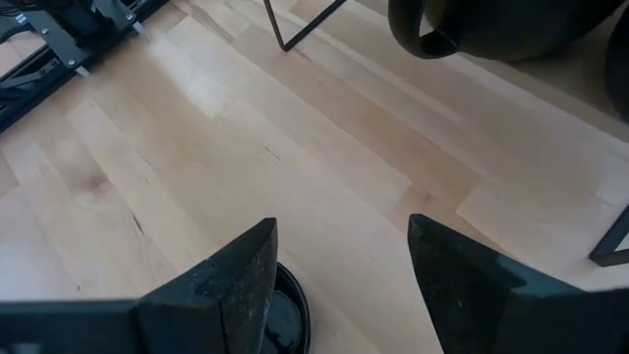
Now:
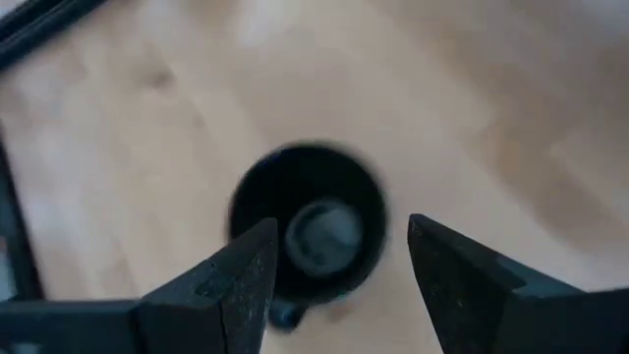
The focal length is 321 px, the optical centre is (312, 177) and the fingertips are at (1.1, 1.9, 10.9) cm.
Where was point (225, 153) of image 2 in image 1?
[164, 252]
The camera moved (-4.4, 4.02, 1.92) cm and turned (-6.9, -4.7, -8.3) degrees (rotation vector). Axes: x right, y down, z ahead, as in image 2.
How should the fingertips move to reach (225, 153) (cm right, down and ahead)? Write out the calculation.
In image 1: (164, 252)
Lens distortion: small
With the camera's turn undone = (164, 252) rotated by (6.9, 4.7, 8.3) degrees = (191, 191)
Shift in y = 191 - 153 = 38 px
Pixels from centre = 191 - 177 = 14 px
Depth = (focal length × move down - pixels from centre × move ahead) / shift = (321 × 4.02 - 14 × 1.92) / 38 = (1290.42 - 26.88) / 38 = 1263.54 / 38 = 33.3 cm
Right of the camera = (x - centre x) × depth / focal length = (225 - 312) × 33.3 / 321 = -9.0 cm
Down from the camera = (y - centre y) × depth / focal length = (153 - 177) × 33.3 / 321 = -2.5 cm
Offset = (right, down, depth) - fingertips = (-9.0, -2.5, 33.3) - (1.1, 1.9, 10.9) = (-10.1, -4.4, 22.4) cm
Between the fingers? no
